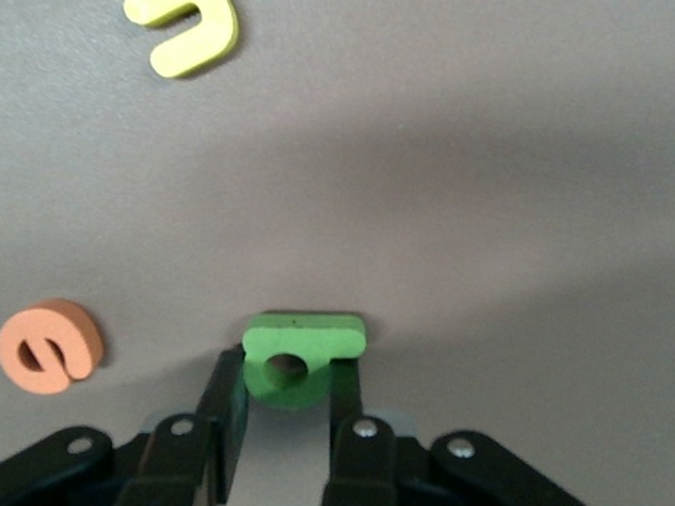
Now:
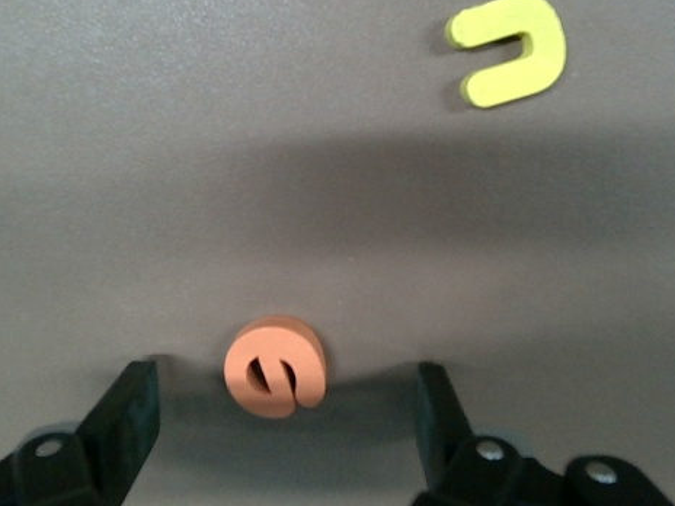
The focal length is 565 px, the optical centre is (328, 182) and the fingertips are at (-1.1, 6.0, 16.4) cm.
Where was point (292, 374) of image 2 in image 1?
[59, 351]
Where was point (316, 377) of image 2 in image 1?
[81, 351]
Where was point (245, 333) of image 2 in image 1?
[11, 318]
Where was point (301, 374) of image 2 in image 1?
[68, 349]
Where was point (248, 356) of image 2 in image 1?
[16, 339]
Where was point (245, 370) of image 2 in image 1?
[16, 352]
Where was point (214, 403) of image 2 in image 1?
out of view
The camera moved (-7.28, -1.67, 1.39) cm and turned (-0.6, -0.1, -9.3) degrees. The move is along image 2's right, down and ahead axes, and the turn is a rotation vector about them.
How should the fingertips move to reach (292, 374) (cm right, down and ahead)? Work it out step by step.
In image 1: (59, 351)
Lens distortion: small
Corrected for the turn = (59, 351) rotated by (0.6, 0.1, 9.3) degrees = (38, 299)
Disparity in x = 38 - 292 = -254 px
Pixels from centre = 38 - 328 = -290 px
Depth = (focal length × move right - pixels from centre × move ahead) / disparity = (565 × (-7.28) - (-290) × 1.39) / (-254) = (-4113.2 - (-403.1)) / (-254) = -3710.1 / (-254) = 14.6 cm
Right of the camera = (x - centre x) × depth / focal length = (292 - 328) × 14.6 / 565 = -0.9 cm
Down from the camera = (y - centre y) × depth / focal length = (374 - 182) × 14.6 / 565 = 5.0 cm
Offset = (right, down, depth) - fingertips = (-0.9, 5.0, 14.6) - (-1.1, 6.0, 16.4) = (0.2, -1.0, -1.8) cm
Would closing now pinch that exact spot? maybe
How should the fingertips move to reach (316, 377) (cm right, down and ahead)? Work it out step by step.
In image 1: (81, 351)
Lens distortion: small
Corrected for the turn = (81, 351) rotated by (0.6, 0.1, 9.3) degrees = (59, 303)
Disparity in x = 59 - 316 = -257 px
Pixels from centre = 59 - 328 = -269 px
Depth = (focal length × move right - pixels from centre × move ahead) / disparity = (565 × (-7.28) - (-269) × 1.39) / (-257) = (-4113.2 - (-373.91)) / (-257) = -3739.29 / (-257) = 14.5 cm
Right of the camera = (x - centre x) × depth / focal length = (316 - 328) × 14.5 / 565 = -0.3 cm
Down from the camera = (y - centre y) × depth / focal length = (377 - 182) × 14.5 / 565 = 5.0 cm
Offset = (right, down, depth) - fingertips = (-0.3, 5.0, 14.5) - (-1.1, 6.0, 16.4) = (0.8, -1.0, -1.9) cm
Would closing now pinch that exact spot? maybe
